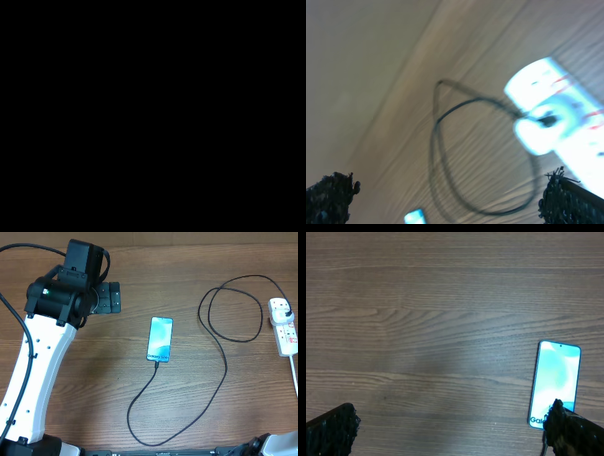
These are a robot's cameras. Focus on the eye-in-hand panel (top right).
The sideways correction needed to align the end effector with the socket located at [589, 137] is 0.151 metres to the right.
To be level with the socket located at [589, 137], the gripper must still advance 0.117 metres.
